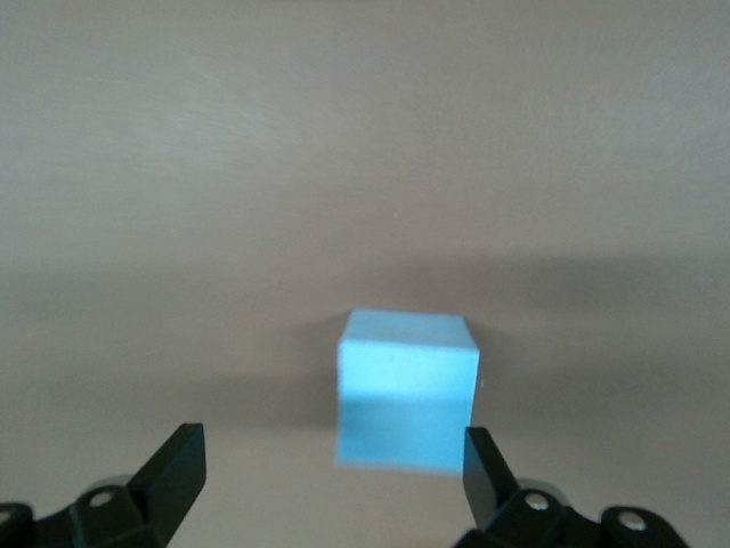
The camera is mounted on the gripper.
Input: Does the spot at (x=412, y=410) or the spot at (x=605, y=421) sit farther from the camera? Answer in JSON.
Output: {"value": "spot at (x=605, y=421)"}
Input: Does the spot at (x=358, y=441) or the spot at (x=540, y=328) sit farther from the camera? Answer in JSON.
Output: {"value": "spot at (x=540, y=328)"}
Input: Does the spot at (x=342, y=370) or the spot at (x=426, y=117) sit farther from the camera? Answer in JSON.
Output: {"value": "spot at (x=426, y=117)"}
